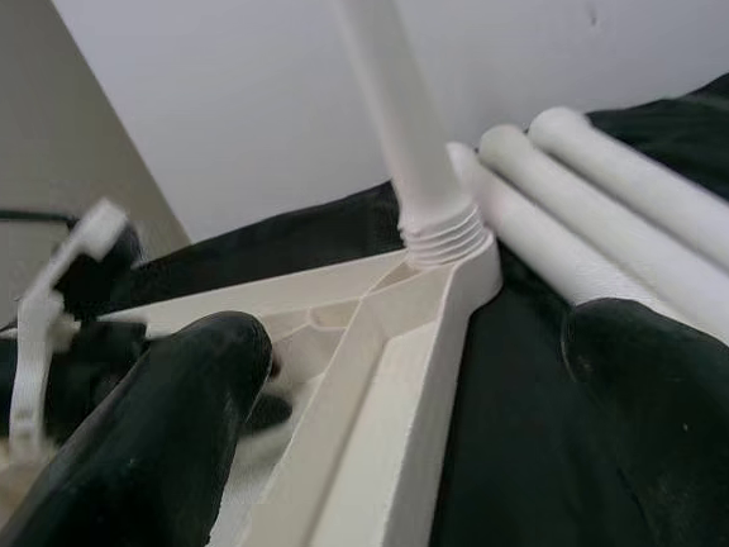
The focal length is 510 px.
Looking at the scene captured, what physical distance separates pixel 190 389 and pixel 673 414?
0.220ft

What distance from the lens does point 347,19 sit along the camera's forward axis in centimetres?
28.9

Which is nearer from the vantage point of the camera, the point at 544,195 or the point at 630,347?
the point at 630,347

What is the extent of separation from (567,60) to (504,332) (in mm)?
343

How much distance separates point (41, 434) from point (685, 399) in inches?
9.53

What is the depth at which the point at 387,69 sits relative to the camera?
0.299m

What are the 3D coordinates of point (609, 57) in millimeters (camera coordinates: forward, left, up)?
(488, -235, 207)

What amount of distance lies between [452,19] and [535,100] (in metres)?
0.115

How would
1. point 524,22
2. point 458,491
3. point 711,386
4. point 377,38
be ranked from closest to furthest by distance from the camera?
point 711,386
point 458,491
point 377,38
point 524,22

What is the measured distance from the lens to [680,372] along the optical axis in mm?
70

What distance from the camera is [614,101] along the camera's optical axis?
1.649 ft

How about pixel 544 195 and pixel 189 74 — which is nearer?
pixel 544 195

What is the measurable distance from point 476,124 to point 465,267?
0.279m

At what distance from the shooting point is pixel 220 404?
78mm

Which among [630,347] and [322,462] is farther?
[322,462]

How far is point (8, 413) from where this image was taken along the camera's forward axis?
22.3cm

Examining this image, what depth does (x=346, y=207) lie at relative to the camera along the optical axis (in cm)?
58.0

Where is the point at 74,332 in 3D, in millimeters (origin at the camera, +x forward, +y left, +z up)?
(243, 137, -28)

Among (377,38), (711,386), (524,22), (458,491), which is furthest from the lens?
(524,22)

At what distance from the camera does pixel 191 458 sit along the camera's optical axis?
6.8cm

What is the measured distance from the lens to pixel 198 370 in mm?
76

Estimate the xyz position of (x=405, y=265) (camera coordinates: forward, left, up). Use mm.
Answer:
(337, -27, 5)

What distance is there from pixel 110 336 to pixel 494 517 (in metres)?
0.189
